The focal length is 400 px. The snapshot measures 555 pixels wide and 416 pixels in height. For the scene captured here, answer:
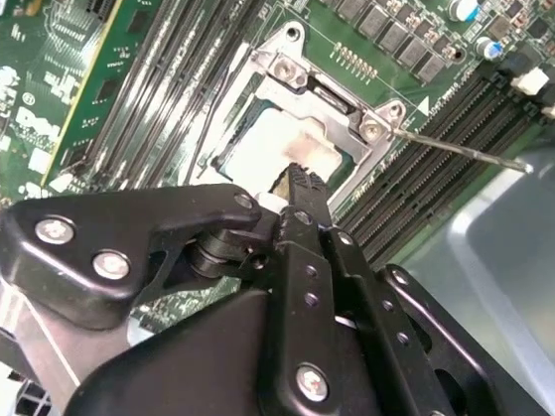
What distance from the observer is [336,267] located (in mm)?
110

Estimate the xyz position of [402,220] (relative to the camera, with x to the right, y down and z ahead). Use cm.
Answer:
(6.4, 0.7, 20.4)

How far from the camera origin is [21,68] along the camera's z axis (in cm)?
16.6

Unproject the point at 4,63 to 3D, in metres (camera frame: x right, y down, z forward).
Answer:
(-0.116, -0.062, 0.165)

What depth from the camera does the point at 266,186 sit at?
187 millimetres

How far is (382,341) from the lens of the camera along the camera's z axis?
0.266 feet

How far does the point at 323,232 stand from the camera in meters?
0.128

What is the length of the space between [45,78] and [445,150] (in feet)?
0.593

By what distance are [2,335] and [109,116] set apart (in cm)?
12.2

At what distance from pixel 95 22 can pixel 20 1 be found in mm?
28

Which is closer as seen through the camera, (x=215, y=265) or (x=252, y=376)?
(x=252, y=376)

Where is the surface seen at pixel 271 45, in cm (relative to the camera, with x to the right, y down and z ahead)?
(-0.2, -6.6, 16.1)

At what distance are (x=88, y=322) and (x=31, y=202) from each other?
25mm

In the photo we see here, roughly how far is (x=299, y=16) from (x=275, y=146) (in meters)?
0.053

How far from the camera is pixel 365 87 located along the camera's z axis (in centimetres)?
17.0

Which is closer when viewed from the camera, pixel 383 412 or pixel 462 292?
pixel 383 412

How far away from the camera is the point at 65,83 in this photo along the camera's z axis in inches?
6.68

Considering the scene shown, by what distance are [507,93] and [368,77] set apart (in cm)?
5.5

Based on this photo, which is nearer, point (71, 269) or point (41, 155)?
point (71, 269)

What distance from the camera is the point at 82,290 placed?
0.205 feet

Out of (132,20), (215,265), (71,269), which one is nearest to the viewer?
(71,269)

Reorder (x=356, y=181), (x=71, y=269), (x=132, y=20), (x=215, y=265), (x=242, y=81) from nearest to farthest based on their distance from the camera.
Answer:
(x=71, y=269) → (x=215, y=265) → (x=132, y=20) → (x=242, y=81) → (x=356, y=181)

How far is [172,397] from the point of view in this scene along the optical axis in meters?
0.056
